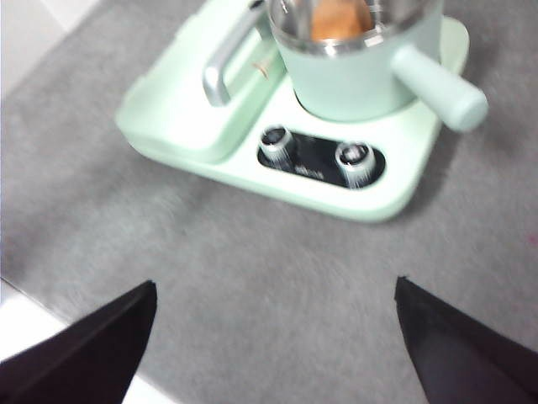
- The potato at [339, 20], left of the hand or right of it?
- right
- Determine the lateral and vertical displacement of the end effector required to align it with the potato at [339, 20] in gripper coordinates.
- right: 5.6 centimeters; up: 9.9 centimeters
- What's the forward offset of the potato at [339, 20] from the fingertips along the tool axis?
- 27.0 centimeters
